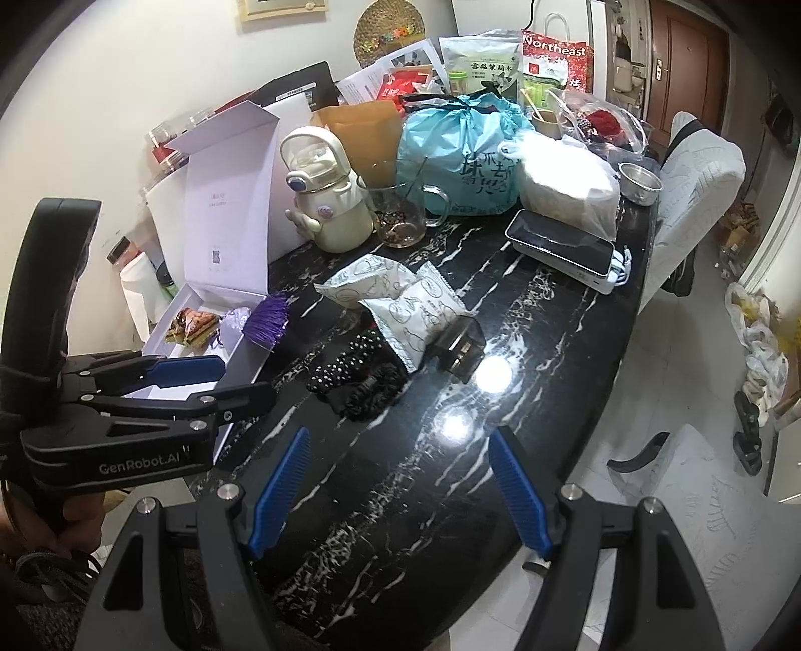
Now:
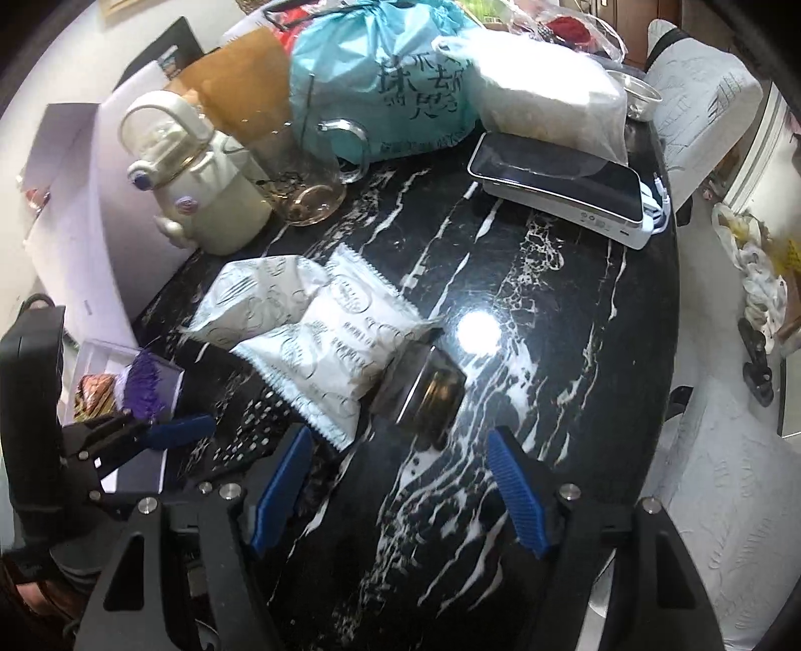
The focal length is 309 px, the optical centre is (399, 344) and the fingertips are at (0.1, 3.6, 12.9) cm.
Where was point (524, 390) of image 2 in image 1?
[517, 359]
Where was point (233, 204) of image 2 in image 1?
[352, 220]
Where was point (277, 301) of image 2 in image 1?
[386, 284]
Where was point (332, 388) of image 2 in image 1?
[415, 332]
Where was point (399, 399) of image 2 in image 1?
[445, 351]
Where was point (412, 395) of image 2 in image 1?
[454, 349]
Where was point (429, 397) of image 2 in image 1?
[463, 352]
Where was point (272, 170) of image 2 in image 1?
[385, 207]
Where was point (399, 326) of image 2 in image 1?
[454, 309]
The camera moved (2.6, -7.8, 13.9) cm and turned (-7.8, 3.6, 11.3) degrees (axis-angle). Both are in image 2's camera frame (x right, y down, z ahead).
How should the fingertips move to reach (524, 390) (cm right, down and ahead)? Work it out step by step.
Match in image 1: (517, 359)
Lens distortion: small
Corrected for the turn = (517, 359) rotated by (7.8, -3.6, -11.3) degrees = (493, 296)
Shift in y = 296 - 390 = -94 px
Pixels from centre = 296 - 344 = -48 px
Depth = (focal length × move down - pixels from centre × move ahead) / shift = (309 × (-7.8) - (-48) × 13.9) / (-94) = (-2410.2 - (-667.2)) / (-94) = -1743 / (-94) = 18.5 cm
Right of the camera ≈ 8.0 cm
Down from the camera ≈ 2.9 cm
Offset = (right, down, depth) - fingertips = (8.0, 2.9, 18.5) - (0.1, 3.6, 12.9) = (7.9, -0.7, 5.6) cm
Between the fingers? no
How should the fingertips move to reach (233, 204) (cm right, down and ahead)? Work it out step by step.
Match in image 1: (352, 220)
Lens distortion: too large to triangulate
Depth by eye ≈ 23.7 cm
Right of the camera ≈ -15.5 cm
Down from the camera ≈ -13.1 cm
Offset = (right, down, depth) - fingertips = (-15.5, -13.1, 23.7) - (0.1, 3.6, 12.9) = (-15.6, -16.7, 10.8) cm
Between the fingers? no
